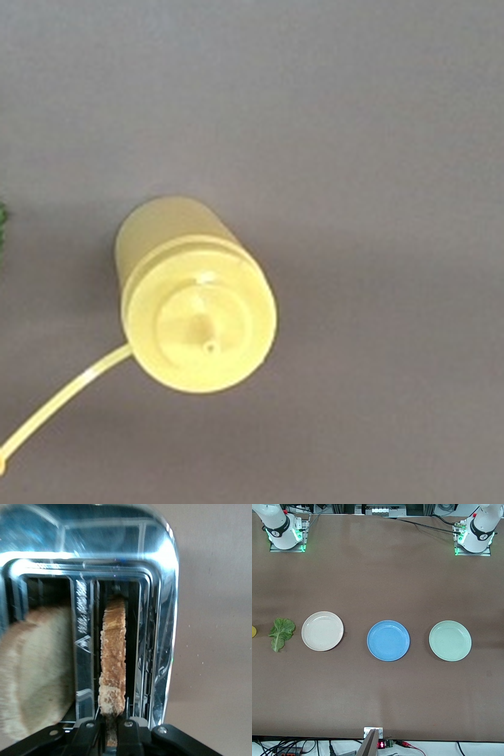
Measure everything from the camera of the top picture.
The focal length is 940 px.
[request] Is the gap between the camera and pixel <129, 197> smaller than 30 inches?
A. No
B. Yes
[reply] B.
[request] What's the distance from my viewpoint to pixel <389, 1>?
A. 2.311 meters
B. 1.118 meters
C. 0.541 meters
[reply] C.
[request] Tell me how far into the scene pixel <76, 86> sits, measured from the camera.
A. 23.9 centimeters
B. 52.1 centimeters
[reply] B.
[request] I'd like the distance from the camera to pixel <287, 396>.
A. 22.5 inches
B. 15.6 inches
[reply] A.
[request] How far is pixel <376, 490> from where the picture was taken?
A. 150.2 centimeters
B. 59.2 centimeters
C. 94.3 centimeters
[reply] B.
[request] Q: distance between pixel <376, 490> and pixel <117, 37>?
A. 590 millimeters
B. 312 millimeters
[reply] B.
